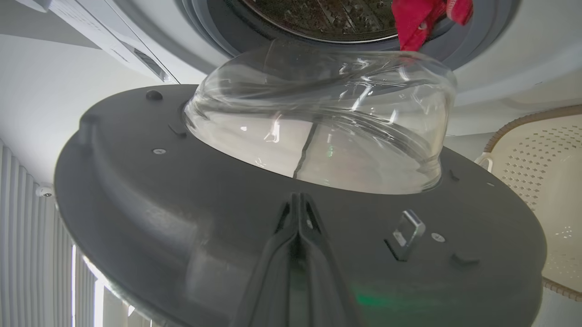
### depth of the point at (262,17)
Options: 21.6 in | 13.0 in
13.0 in

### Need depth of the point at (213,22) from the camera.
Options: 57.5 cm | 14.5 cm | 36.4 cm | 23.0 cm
23.0 cm

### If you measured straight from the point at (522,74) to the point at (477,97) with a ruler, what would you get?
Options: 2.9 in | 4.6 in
2.9 in

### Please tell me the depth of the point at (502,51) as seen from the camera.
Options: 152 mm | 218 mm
218 mm

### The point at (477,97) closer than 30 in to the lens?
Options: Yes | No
Yes

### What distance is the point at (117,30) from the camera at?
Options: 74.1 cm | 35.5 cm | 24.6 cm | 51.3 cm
24.6 cm

